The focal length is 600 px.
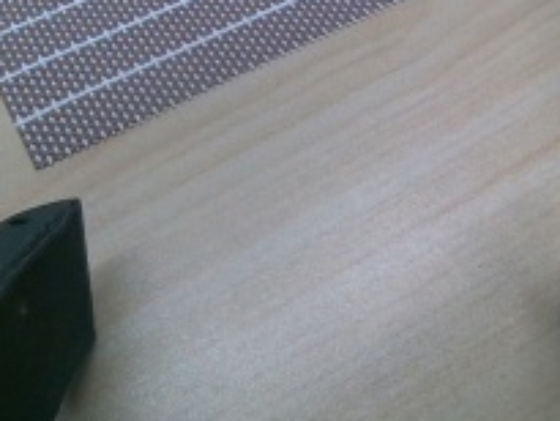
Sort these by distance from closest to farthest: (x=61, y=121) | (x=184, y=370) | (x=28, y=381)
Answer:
1. (x=28, y=381)
2. (x=184, y=370)
3. (x=61, y=121)

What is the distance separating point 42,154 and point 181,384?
5.5 centimetres

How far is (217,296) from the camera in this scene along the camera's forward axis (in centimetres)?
10.6

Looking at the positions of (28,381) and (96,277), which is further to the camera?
(96,277)

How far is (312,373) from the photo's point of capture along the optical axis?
0.100 m

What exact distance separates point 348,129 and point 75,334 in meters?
0.067

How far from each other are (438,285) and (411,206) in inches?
0.64

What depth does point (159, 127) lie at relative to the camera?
122 mm

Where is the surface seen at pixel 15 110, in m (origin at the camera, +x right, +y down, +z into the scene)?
(-0.056, -0.021, 0.123)

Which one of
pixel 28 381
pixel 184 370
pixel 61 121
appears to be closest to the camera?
pixel 28 381

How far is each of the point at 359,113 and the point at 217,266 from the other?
0.145 ft

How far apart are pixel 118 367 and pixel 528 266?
0.075 metres

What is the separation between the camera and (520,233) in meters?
0.112

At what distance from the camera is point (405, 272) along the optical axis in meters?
0.109

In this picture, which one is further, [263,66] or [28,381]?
[263,66]

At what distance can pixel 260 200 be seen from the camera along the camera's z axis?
11.5cm

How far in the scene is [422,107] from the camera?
0.125 meters

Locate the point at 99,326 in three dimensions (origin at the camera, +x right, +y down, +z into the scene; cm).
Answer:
(-3.1, 2.0, 10.3)

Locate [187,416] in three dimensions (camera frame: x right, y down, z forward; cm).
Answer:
(-1.5, 3.3, 9.7)

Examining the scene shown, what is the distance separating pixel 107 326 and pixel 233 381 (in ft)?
0.079

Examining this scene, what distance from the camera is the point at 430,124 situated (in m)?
0.123

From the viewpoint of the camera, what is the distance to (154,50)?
0.429 feet

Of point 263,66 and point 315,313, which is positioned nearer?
point 315,313
